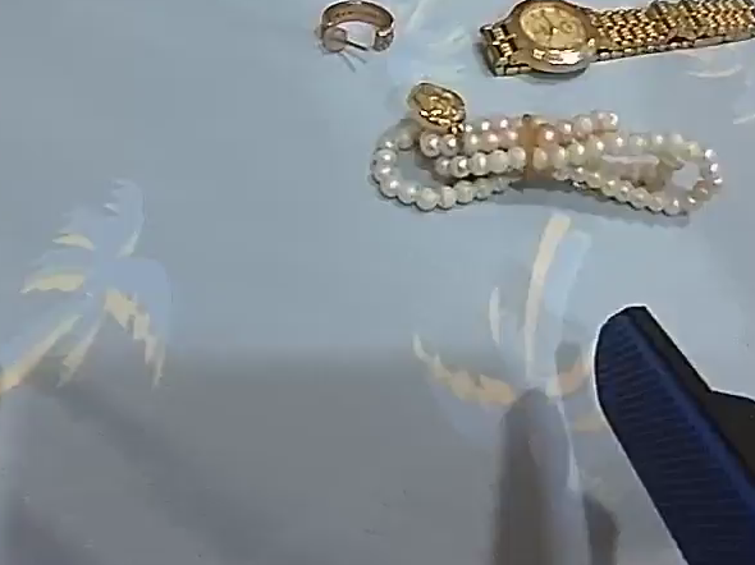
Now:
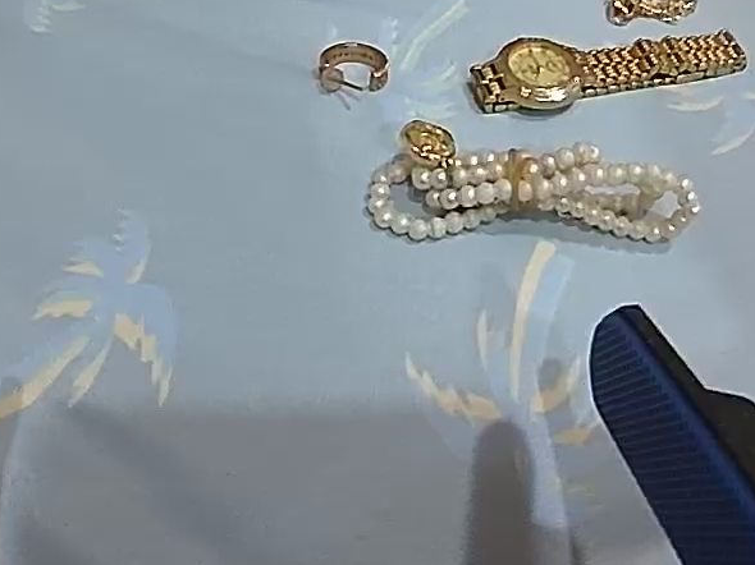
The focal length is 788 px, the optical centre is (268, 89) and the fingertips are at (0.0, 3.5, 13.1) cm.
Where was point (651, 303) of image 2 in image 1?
[660, 297]
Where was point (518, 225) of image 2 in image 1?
[532, 195]
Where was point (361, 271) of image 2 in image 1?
[366, 242]
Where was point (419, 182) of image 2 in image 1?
[427, 148]
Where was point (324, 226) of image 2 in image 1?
[327, 195]
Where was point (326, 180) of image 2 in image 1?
[329, 146]
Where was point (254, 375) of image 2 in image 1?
[253, 354]
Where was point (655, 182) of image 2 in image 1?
[677, 151]
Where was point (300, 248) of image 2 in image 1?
[301, 218]
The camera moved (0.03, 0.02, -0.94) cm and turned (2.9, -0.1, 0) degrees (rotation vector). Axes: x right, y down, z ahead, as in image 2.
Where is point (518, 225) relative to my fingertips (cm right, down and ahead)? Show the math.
Same point in image 1: (532, 195)
Lens distortion: small
Without the rotation = (532, 195) rotated by (-2.9, 0.1, 0) degrees = (536, 236)
Disparity in x = 536 - 518 = 18 px
Pixels from centre = 536 - 268 = 268 px
Depth = (focal length · move right - pixels from centre · move ahead) / disparity = (788 · 0.03 - 268 · (-0.94)) / 18 = (23.64 - (-251.92)) / 18 = 275.56 / 18 = 15.3 cm
Right of the camera ≈ 5.1 cm
Down from the camera ≈ 2.8 cm
From the fingertips = (right, down, depth) - fingertips = (5.1, 2.8, 15.3) - (0.0, 3.5, 13.1) = (5.1, -0.7, 2.2) cm
Between the fingers? no
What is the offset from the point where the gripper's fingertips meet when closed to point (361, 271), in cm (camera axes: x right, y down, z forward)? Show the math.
Same point in image 1: (366, 242)
Lens distortion: too large to triangulate
Depth by eye ≈ 15.6 cm
Right of the camera = (x - centre x) · depth / focal length = (361 - 268) · 15.6 / 788 = 1.8 cm
Down from the camera = (y - centre y) · depth / focal length = (271 - 89) · 15.6 / 788 = 3.6 cm
From the fingertips = (right, down, depth) - fingertips = (1.8, 3.6, 15.6) - (0.0, 3.5, 13.1) = (1.8, 0.1, 2.5) cm
Between the fingers? no
